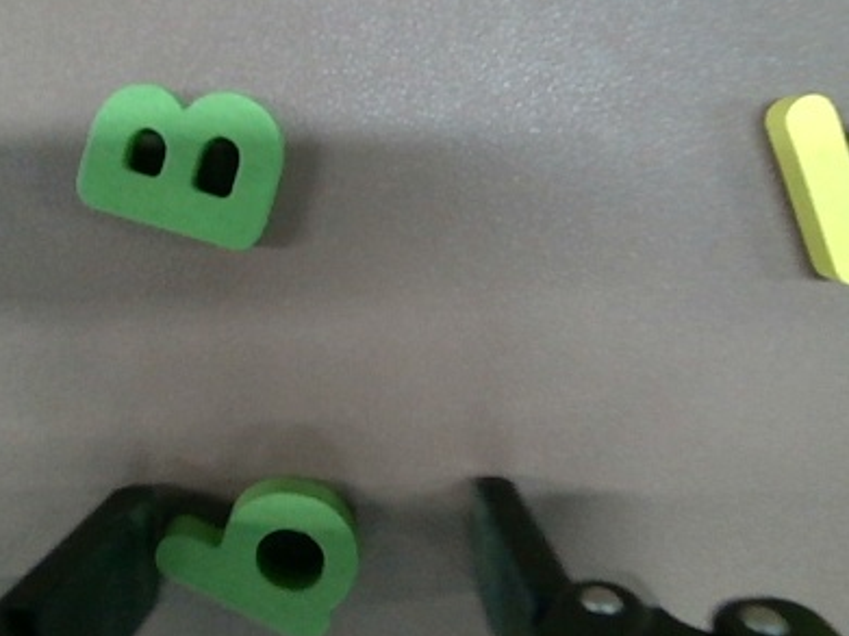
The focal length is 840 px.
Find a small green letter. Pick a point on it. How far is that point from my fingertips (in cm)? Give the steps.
Where the fingertips would meet: pixel (313, 511), depth ≈ 16.4 cm
Small green letter: pixel (194, 170), depth ≈ 13.6 cm
Forward = object depth - fingertip depth = 13.6 - 16.4 = -2.8 cm
Right of the fingertips ≈ -1.7 cm
Down from the fingertips ≈ -6.5 cm
Straight-line distance = sqrt(forward^2 + right^2 + down^2) = sqrt((-2.8)^2 + (-1.7)^2 + (-6.5)^2) = 7.3 cm
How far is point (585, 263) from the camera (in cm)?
14.5
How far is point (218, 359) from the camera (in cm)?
14.5
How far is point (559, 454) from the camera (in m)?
0.15
